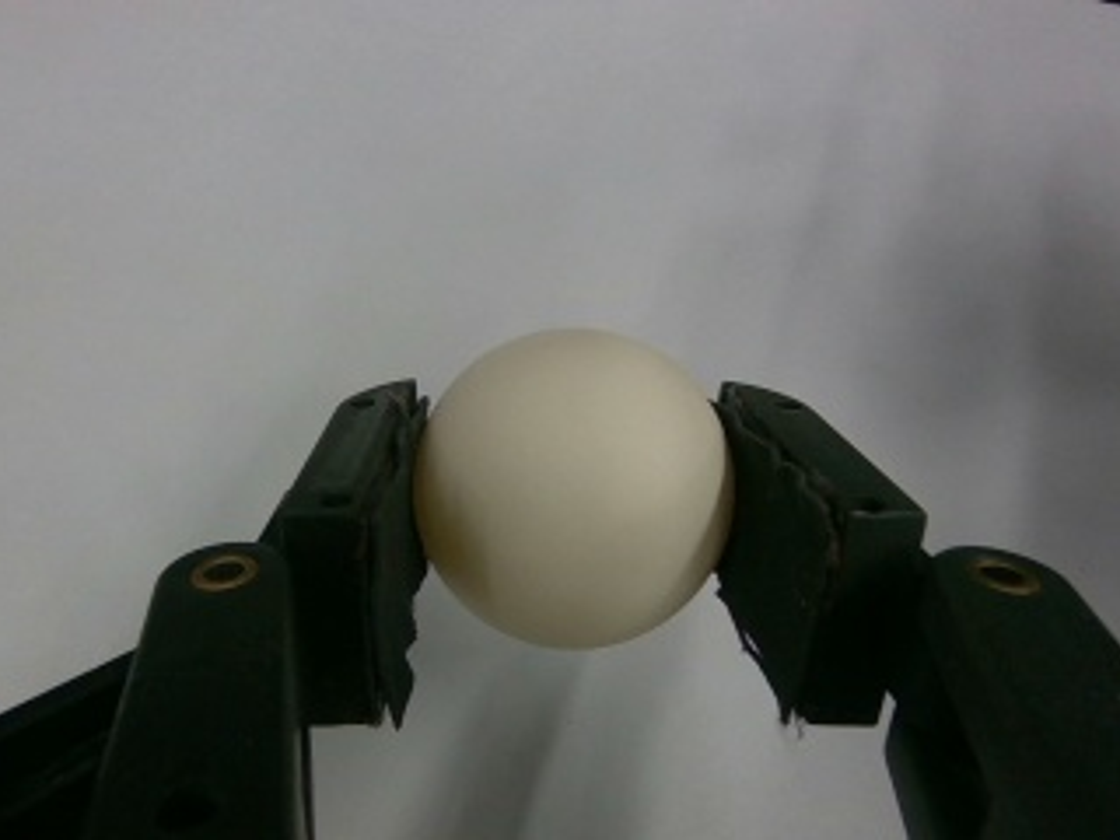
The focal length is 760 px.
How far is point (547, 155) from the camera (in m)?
0.22
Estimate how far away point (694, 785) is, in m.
0.14
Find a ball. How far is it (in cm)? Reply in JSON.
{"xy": [572, 460], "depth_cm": 7.1}
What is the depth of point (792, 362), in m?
0.18
